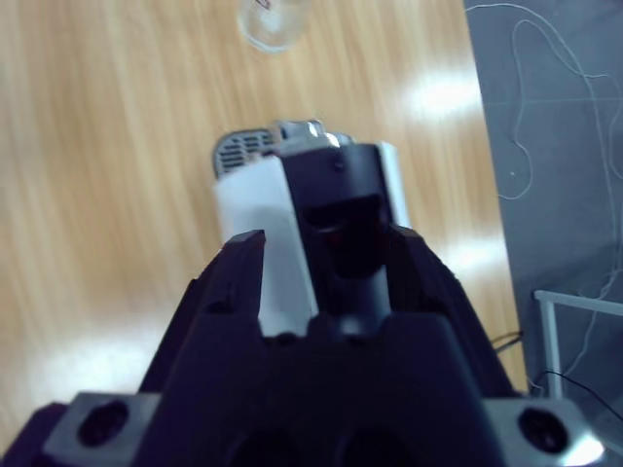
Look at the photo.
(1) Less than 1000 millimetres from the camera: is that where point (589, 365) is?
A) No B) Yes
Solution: A) No
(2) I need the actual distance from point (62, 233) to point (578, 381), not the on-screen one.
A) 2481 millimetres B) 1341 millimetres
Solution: A) 2481 millimetres
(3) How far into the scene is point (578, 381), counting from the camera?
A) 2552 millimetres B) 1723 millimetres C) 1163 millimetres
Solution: B) 1723 millimetres
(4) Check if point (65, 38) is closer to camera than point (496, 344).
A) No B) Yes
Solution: B) Yes
